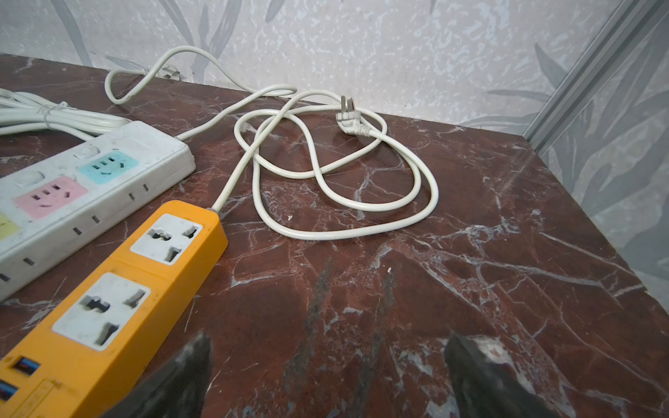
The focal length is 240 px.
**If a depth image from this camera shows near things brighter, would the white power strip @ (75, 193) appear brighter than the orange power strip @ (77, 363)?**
no

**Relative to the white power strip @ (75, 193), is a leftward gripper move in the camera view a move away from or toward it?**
toward

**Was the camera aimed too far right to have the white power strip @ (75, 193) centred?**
yes

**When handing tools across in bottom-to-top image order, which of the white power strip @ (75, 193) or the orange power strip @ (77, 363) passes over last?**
the white power strip

